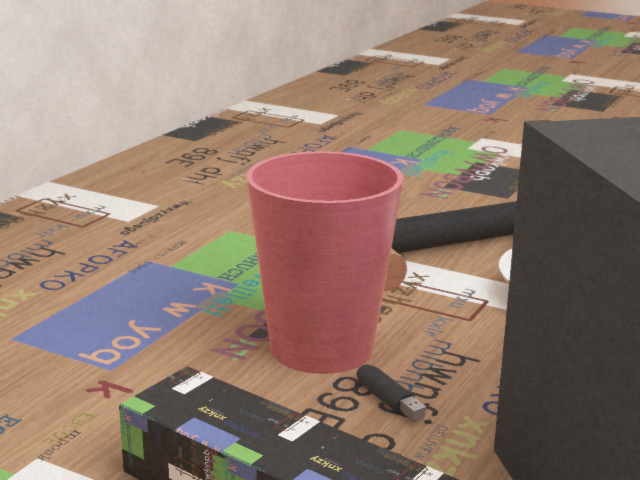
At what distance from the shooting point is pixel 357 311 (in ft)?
1.872

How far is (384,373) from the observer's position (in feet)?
1.848

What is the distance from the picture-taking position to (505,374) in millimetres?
494

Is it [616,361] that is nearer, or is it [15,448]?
[616,361]

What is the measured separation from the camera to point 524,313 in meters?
0.466

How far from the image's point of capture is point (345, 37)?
1312 millimetres

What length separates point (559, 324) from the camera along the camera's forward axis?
0.430m

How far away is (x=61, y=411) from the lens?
1.787ft

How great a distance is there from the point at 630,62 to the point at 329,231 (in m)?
0.909

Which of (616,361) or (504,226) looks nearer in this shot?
(616,361)

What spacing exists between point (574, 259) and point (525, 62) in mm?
951

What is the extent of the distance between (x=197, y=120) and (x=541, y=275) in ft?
2.173

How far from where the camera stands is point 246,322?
2.106 ft

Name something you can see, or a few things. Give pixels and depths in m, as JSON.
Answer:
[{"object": "cup", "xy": [323, 254], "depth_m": 0.547}]

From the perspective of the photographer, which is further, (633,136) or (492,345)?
(492,345)

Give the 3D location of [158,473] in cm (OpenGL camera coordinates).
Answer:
(-7.4, -10.8, -47.8)

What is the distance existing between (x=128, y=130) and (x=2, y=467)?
0.507 meters

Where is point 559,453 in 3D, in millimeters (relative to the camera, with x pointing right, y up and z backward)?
(101, -90, -439)
